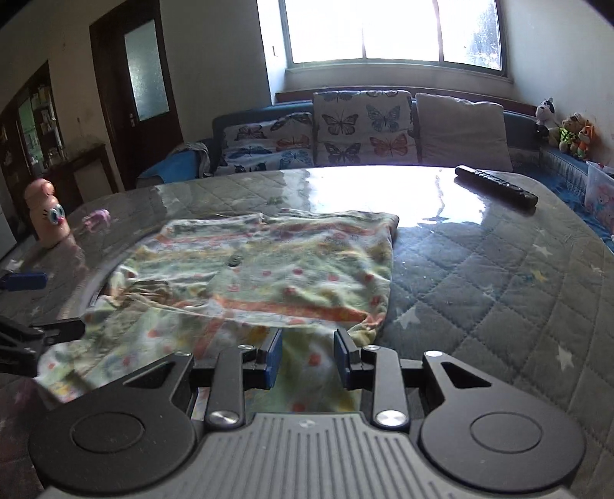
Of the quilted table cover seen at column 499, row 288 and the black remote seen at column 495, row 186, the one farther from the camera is the black remote.
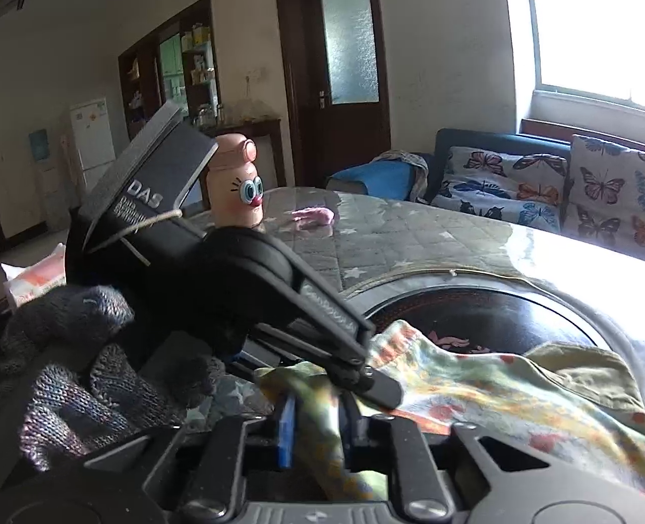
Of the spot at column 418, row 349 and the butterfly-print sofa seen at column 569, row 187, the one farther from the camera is the butterfly-print sofa seen at column 569, row 187.
